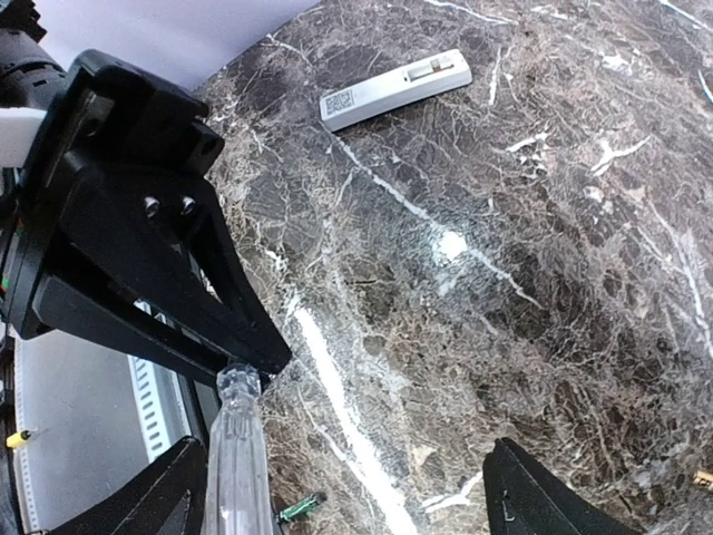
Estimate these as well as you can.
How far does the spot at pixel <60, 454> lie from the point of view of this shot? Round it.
About 37 centimeters

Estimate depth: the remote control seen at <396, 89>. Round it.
About 33 centimeters

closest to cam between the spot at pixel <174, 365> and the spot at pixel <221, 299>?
The spot at pixel <174, 365>

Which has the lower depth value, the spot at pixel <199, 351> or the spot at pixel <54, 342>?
The spot at pixel <199, 351>

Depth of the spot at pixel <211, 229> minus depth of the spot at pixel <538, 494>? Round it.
About 7 centimeters

